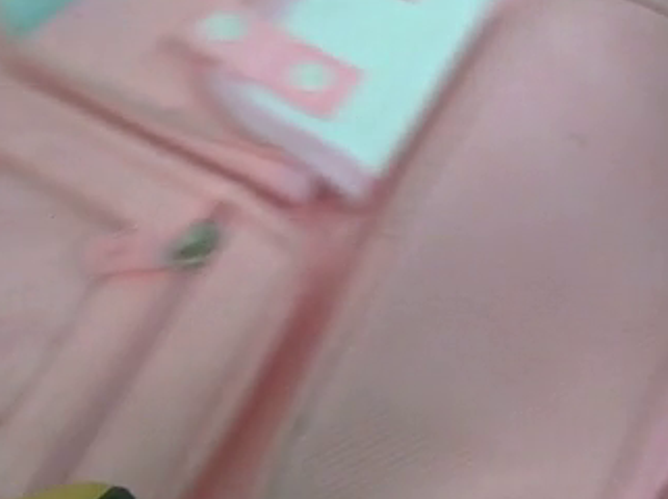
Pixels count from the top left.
Question: Range to the surface at (402, 312) (centimetres)? No need to be exact. Spell it out.
Answer: Twenty-three centimetres

Question: Camera-to-surface at (637, 358) range (centimetres)? No need to be exact. Spell it out.
Answer: Twenty-two centimetres

Question: Which one is more in the foreground, the surface at (369, 366) or the surface at (265, 9)?
Answer: The surface at (369, 366)

Question: Please tell me the depth of the surface at (456, 98) as seen from the camera. Answer in centimetres. No need to be exact. Spell it out.
Answer: Twenty-six centimetres

Question: How far off is the surface at (596, 423) from whoever took this picture (centimetres)? No need to be exact. Spell it out.
Answer: Twenty-two centimetres

Question: From this vantage point, how far off is the surface at (71, 383) (centimetres)? No need to be exact. Spell it out.
Answer: Twenty-five centimetres

